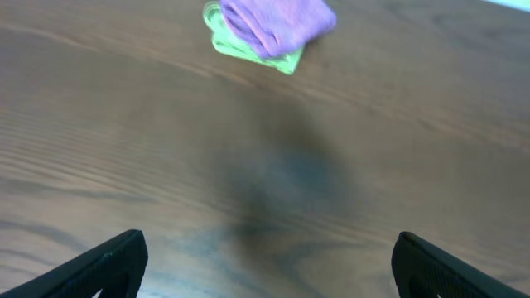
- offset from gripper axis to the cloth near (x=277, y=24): Right: 1.3 centimetres, up: 6.5 centimetres
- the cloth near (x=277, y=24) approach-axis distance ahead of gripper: 31.9 centimetres
